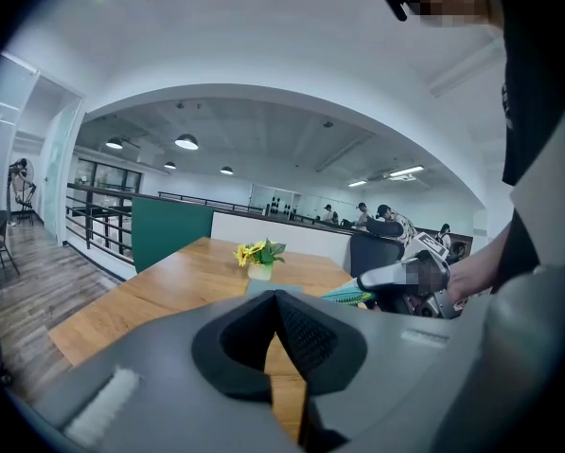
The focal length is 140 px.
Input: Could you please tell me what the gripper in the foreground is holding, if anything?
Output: Nothing, as far as can be seen.
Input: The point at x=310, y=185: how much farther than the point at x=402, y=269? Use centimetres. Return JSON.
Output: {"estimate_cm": 453.0}
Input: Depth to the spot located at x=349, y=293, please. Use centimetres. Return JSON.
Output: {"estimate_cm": 17.2}
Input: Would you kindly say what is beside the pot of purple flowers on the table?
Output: The flowers are yellow, not purple.
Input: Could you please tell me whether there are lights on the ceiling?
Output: Yes, there are lights on the ceiling.
